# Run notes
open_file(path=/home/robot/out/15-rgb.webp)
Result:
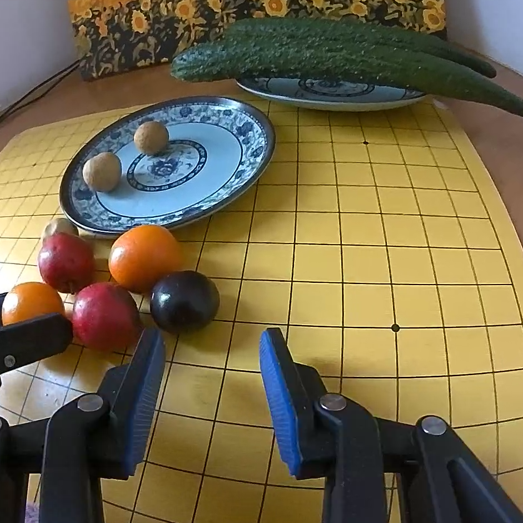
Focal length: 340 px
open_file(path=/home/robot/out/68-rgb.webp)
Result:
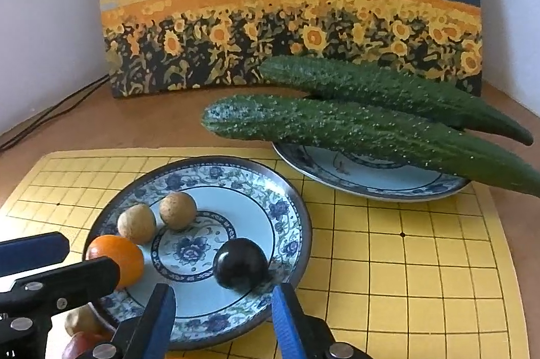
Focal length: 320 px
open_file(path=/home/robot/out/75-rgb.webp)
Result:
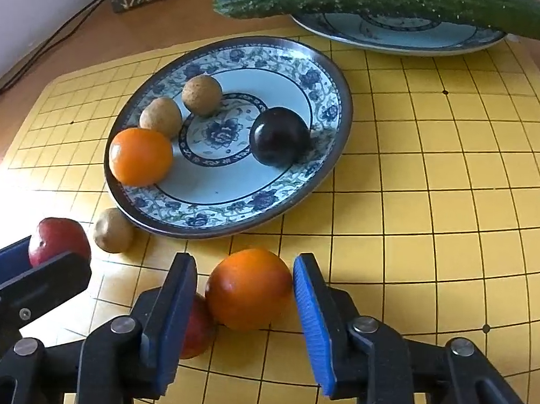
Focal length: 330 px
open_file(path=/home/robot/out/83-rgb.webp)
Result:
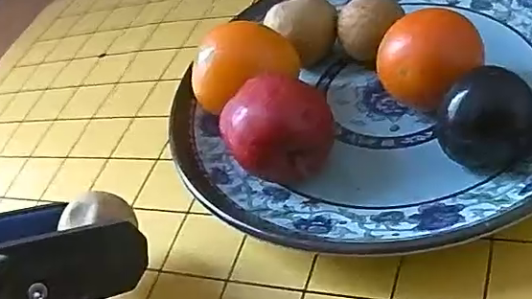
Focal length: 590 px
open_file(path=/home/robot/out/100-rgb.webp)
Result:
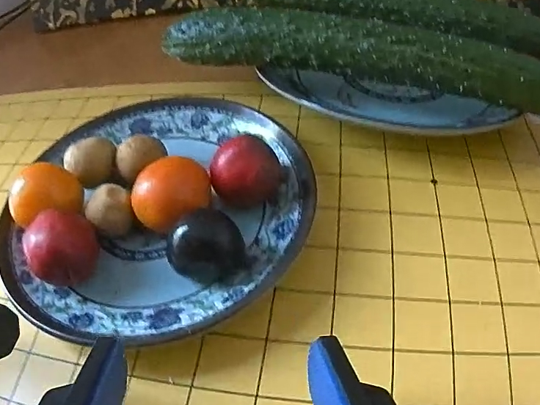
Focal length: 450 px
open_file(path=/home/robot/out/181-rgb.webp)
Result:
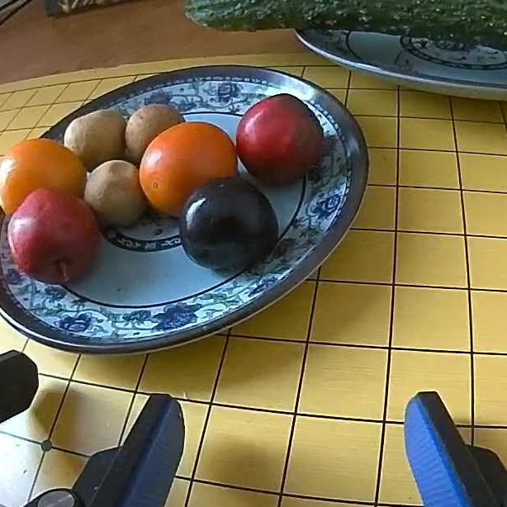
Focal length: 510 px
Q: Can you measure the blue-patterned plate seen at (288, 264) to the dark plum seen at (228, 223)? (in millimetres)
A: 22 millimetres.
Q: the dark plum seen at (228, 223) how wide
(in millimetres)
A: 29 millimetres.
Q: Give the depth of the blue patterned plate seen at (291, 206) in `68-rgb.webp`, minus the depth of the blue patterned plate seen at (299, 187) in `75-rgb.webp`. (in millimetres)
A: 48 millimetres.
